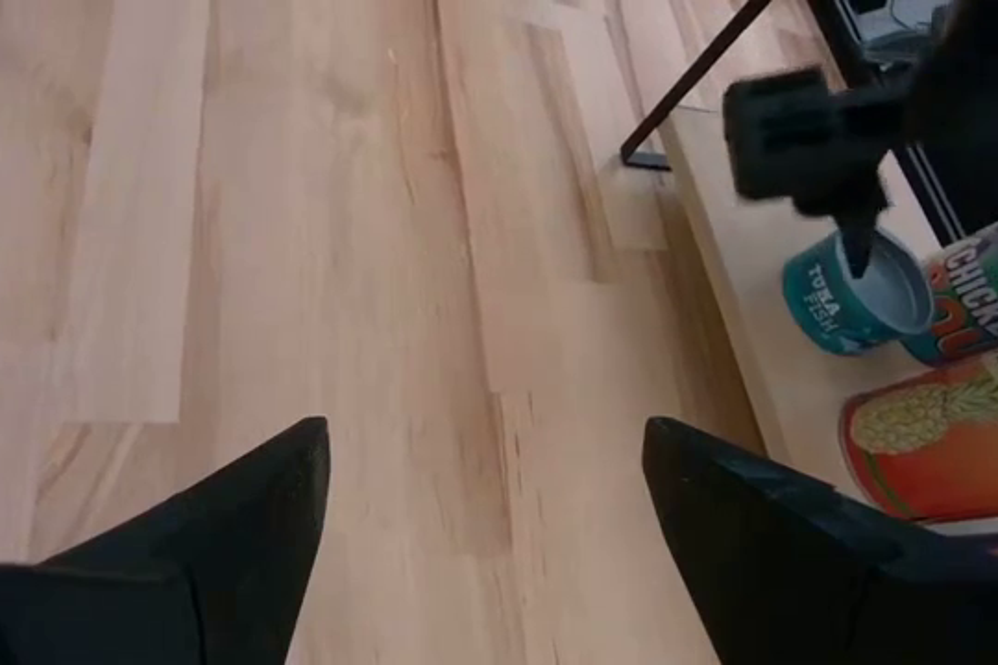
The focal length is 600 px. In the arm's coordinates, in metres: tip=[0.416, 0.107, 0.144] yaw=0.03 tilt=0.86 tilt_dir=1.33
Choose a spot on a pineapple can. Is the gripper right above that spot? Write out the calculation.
Pineapple can: at (937, 433)
Spot straight below the gripper: (349, 543)
Gap right in the image ≈ 0.234 m
Gap up in the image ≈ 0.044 m
Image right, in the arm's axes = (cos(yaw), sin(yaw)) = (cos(0.03), sin(0.03)) = (1.000, 0.030)
Image up, in the arm's axes = (-sin(yaw), cos(yaw)) = (-0.030, 1.000)
Move = gap right × image right + gap up × image up = 0.234 × (1.000, 0.030) + 0.044 × (-0.030, 1.000) = (0.233, 0.051) m
Goal = tip + move = (0.416, 0.107) + (0.233, 0.051) = (0.649, 0.158) m
Distance to move = √(0.233² + 0.051²) = 0.239 m
Lined up (within 0.02 m)? 0.239 ≥ 0.02, so no
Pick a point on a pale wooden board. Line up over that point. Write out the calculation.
Pale wooden board: at (133, 239)
Spot straight below the gripper: (349, 543)
Gap right in the image ≈ -0.106 m
Gap up in the image ≈ 0.125 m
Image right, in the arm's axes = (cos(yaw), sin(yaw)) = (cos(0.03), sin(0.03)) = (1.000, 0.030)
Image up, in the arm's axes = (-sin(yaw), cos(yaw)) = (-0.030, 1.000)
Move = gap right × image right + gap up × image up = -0.106 × (1.000, 0.030) + 0.125 × (-0.030, 1.000) = (-0.110, 0.122) m
Goal = tip + move = (0.416, 0.107) + (-0.110, 0.122) = (0.306, 0.229) m
Distance to move = √((-0.110)² + 0.122²) = 0.164 m
Lined up already (within 0.02 m)? 0.164 ≥ 0.02, so no
